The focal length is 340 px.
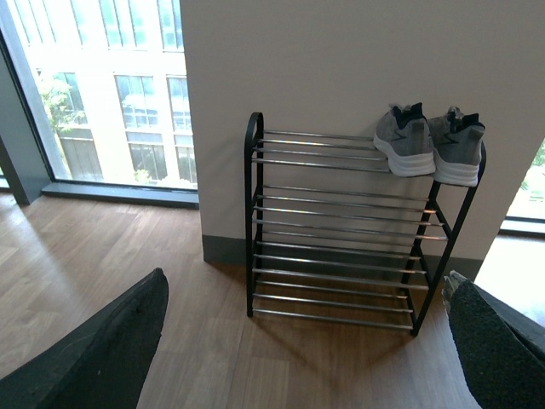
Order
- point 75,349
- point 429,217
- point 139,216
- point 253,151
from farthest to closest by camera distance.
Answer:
point 139,216
point 429,217
point 253,151
point 75,349

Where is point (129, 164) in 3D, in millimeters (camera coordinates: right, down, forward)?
(-652, -203, 1547)

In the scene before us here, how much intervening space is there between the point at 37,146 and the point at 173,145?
639mm

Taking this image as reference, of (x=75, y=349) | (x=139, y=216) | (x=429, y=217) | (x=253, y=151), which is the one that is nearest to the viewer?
(x=75, y=349)

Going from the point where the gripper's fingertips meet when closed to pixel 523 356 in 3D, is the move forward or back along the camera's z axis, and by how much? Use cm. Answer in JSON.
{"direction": "back", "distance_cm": 3.1}

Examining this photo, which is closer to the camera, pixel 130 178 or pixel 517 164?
pixel 517 164

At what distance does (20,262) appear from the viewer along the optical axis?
1154mm

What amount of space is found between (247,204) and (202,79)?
31.2cm

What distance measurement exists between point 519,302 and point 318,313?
1.850 feet

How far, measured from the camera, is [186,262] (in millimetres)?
1101

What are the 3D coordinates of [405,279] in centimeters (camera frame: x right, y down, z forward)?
(39.4, 20.6, 100.3)

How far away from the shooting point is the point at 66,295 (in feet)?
3.314

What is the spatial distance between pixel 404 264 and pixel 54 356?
41.99 inches

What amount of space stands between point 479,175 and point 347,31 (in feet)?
1.256

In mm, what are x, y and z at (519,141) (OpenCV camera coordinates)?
(568, -156, 776)

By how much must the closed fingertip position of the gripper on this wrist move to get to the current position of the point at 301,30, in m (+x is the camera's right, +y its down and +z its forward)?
(0.050, -0.393, 0.600)

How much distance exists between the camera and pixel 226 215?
3.397ft

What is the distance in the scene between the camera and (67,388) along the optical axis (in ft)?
0.196

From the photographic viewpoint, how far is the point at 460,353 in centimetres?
9.1

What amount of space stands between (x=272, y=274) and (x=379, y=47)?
26.50 inches

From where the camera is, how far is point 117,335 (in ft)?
0.241

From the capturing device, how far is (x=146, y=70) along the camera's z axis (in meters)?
1.298

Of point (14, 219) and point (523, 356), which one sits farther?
point (14, 219)

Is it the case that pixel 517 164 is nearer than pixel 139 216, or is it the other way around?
pixel 517 164

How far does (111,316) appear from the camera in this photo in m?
0.077

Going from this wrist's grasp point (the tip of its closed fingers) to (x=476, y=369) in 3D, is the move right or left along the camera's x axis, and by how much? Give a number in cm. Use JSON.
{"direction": "right", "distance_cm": 4.2}

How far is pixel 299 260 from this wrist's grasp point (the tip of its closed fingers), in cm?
86.6
